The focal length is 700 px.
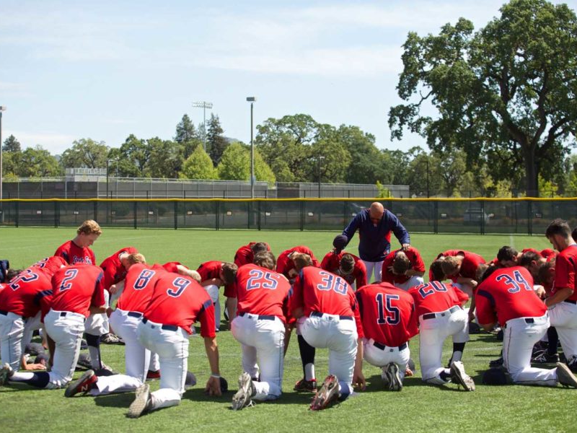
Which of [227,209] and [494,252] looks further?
[227,209]

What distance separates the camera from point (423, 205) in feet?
124

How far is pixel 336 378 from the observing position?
6.24 meters

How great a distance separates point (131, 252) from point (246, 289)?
2.53 m

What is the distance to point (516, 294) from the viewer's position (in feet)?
23.3

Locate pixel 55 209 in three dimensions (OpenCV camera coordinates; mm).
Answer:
(-14332, -421, 43449)

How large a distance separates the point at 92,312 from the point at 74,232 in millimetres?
32134

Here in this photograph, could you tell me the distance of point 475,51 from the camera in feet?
173

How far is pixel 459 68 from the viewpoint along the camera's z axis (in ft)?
168

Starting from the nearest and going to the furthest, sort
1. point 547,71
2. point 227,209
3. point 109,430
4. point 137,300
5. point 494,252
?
point 109,430 < point 137,300 < point 494,252 < point 227,209 < point 547,71

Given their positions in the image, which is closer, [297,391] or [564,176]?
[297,391]

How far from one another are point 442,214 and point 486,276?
2884 cm

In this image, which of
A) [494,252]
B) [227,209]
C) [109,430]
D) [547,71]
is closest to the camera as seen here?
[109,430]

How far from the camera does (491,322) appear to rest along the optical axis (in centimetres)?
731

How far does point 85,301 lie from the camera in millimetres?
6975

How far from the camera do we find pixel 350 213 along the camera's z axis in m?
39.1

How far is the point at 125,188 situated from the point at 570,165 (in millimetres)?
44863

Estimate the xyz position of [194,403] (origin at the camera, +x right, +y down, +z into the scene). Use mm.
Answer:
(-850, 1690, 6360)

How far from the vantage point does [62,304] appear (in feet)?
22.5

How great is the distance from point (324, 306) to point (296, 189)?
2837 inches

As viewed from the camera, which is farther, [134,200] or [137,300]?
[134,200]

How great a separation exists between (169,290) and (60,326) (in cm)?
122

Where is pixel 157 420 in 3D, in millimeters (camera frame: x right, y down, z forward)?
(-1074, 1671, 5779)
